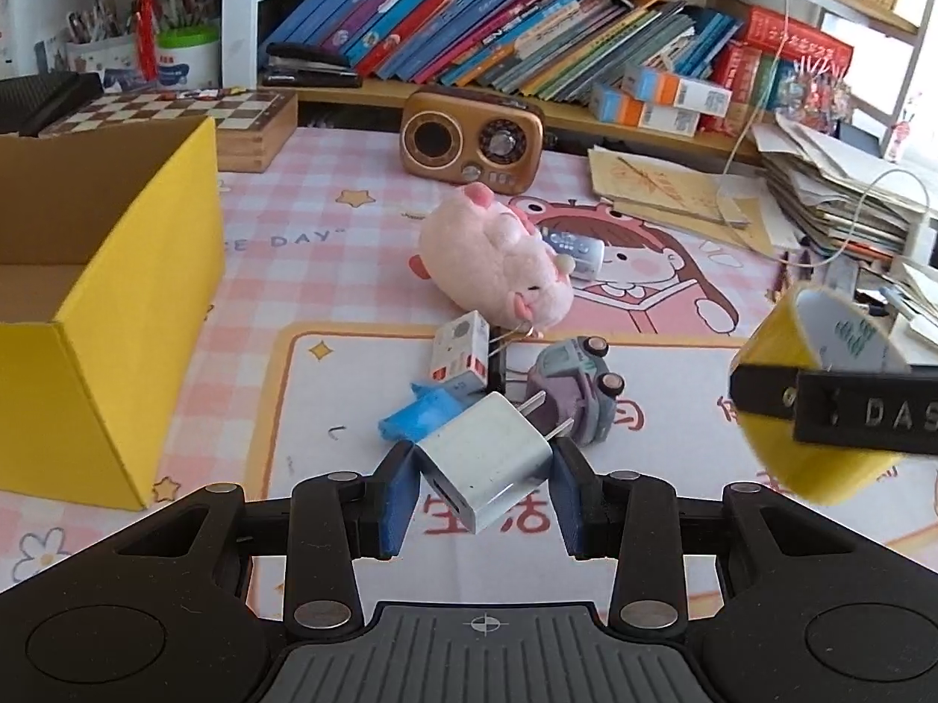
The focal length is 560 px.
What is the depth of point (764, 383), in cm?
17.5
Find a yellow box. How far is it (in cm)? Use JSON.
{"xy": [57, 271], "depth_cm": 34.0}
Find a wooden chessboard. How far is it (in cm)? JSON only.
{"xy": [256, 124], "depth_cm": 49.3}
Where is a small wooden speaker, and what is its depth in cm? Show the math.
Location: (459, 133)
Edge pixels: (402, 124), (540, 153)
Apparent size = √((540 - 402)² + (153 - 124)²) = 141 px
True size ≈ 13.5 cm
Distance from the camera = focal length · true size / apparent size = 560 · 13.5 / 141 = 53.6 cm
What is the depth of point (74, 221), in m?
0.327
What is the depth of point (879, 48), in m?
0.672
